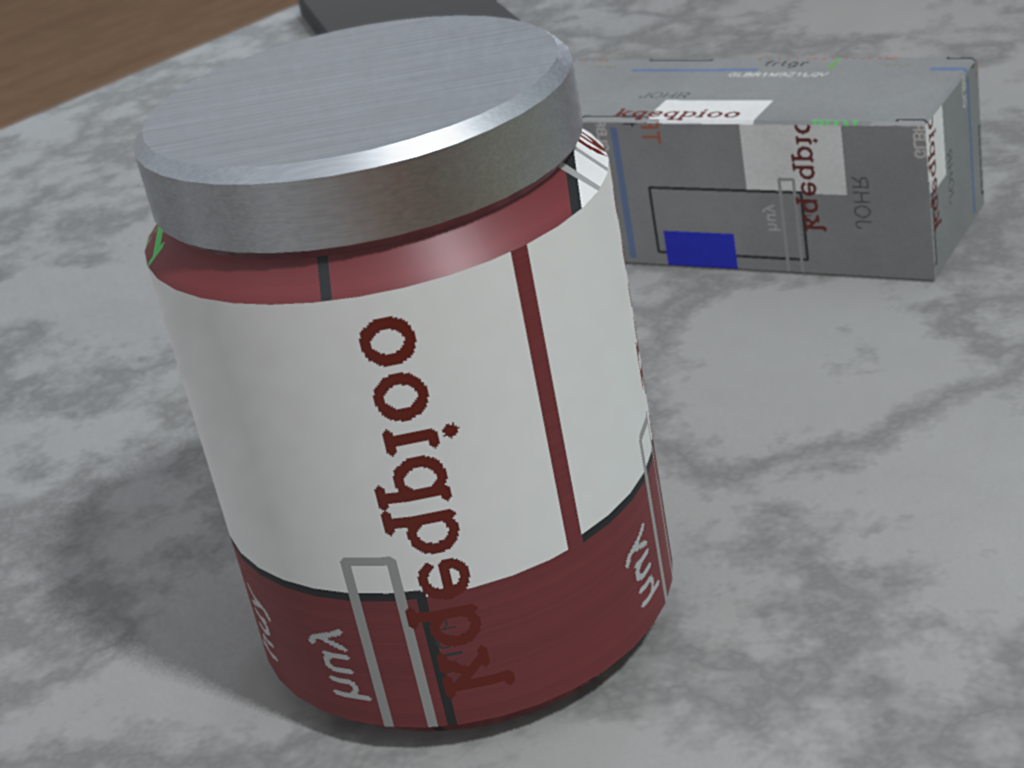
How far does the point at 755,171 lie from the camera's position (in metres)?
0.417

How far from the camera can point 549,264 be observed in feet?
0.840

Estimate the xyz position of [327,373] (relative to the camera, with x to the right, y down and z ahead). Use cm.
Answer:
(-2.8, -0.2, 25.2)

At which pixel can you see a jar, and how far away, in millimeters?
[412, 365], 251 millimeters

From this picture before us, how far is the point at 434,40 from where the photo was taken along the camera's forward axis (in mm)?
285

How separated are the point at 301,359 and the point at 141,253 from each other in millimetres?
284

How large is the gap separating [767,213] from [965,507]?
12.1cm

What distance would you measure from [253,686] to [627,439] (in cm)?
8.8

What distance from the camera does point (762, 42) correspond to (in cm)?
59.6

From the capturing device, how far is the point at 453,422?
25.7 cm

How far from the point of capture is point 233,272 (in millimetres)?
253

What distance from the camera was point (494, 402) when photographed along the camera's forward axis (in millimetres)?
258

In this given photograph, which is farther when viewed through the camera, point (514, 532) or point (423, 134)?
point (514, 532)

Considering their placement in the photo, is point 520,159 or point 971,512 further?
point 971,512

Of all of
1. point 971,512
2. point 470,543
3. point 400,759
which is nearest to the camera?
point 470,543

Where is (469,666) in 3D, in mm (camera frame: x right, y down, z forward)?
(-7, 47, 278)

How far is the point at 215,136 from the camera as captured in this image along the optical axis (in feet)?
0.850

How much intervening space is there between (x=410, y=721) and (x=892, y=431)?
12.8 centimetres
